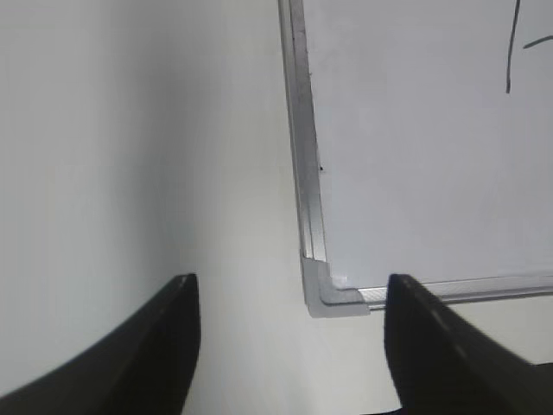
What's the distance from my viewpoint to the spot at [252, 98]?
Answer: Estimated at 33.9 centimetres.
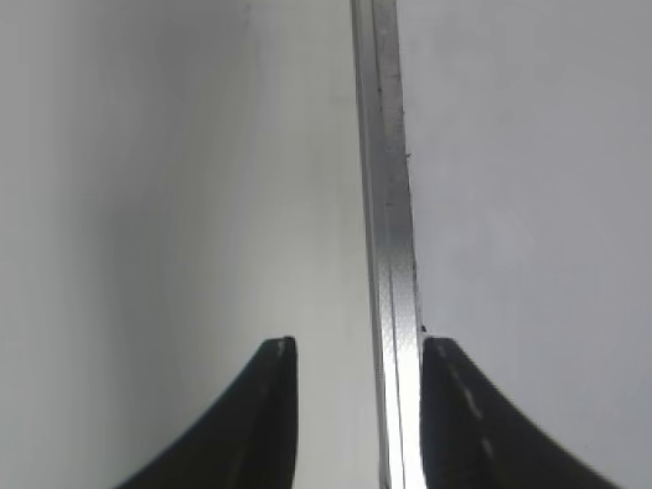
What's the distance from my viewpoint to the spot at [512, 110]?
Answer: Estimated at 25.7 centimetres.
